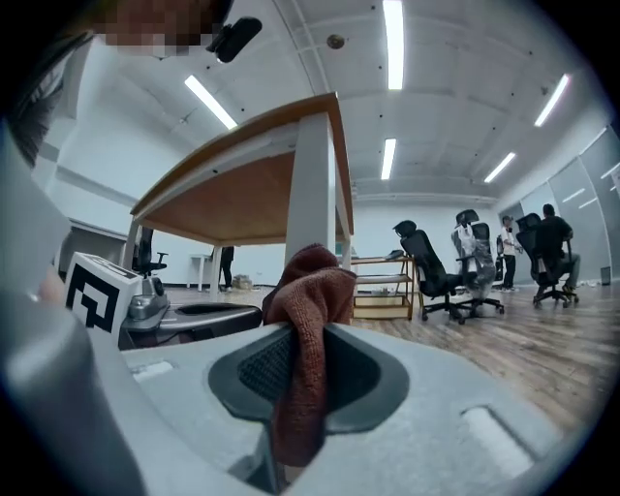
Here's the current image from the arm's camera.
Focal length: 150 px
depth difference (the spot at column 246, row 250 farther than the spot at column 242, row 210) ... 12.3 ft.
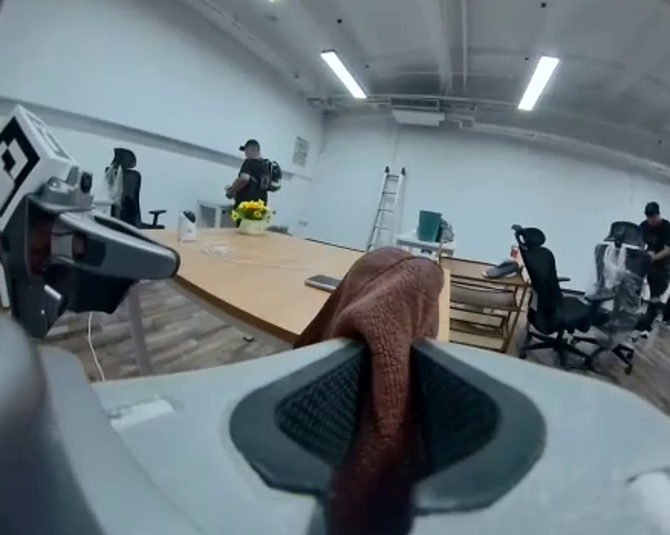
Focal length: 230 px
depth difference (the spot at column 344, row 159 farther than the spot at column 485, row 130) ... 5.5 ft.
